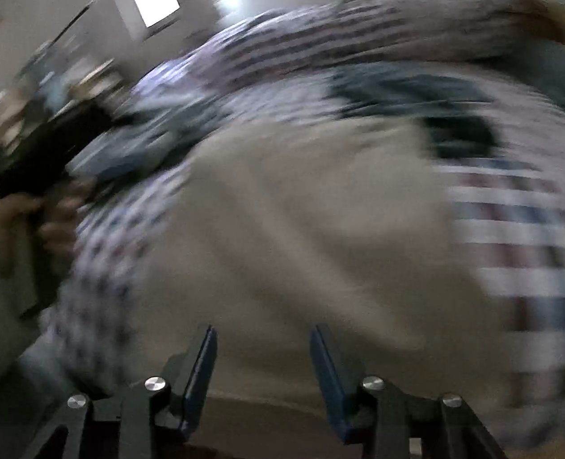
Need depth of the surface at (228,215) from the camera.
Maybe 9.3 inches.
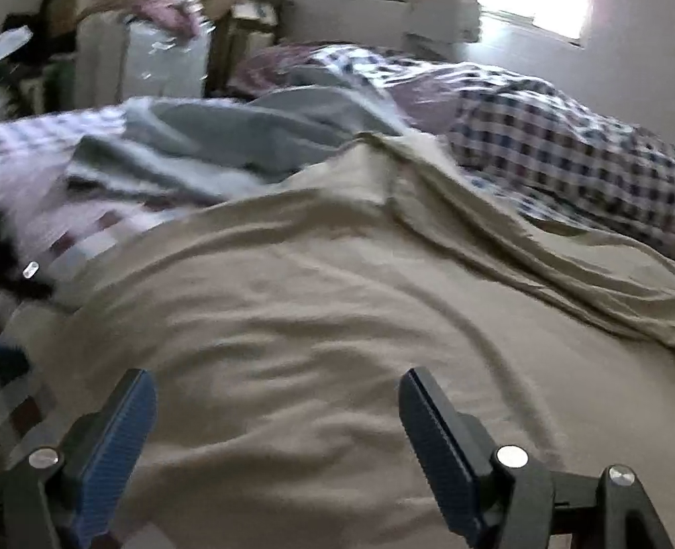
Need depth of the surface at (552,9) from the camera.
Maybe 43.7 inches.
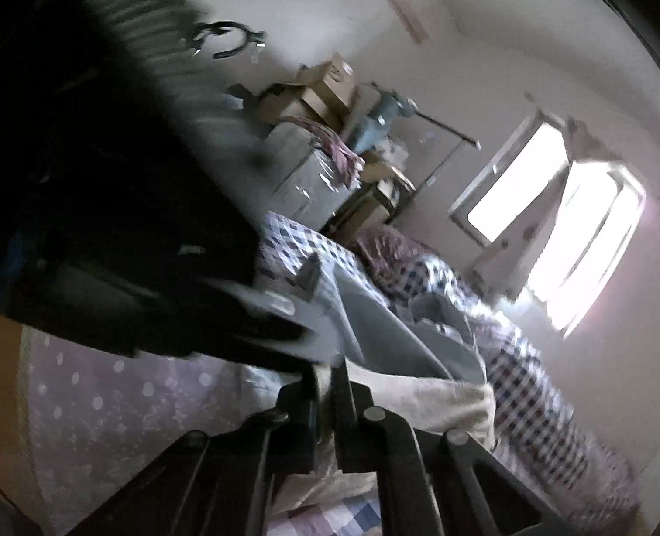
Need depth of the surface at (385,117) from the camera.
Maybe 52.2 inches.
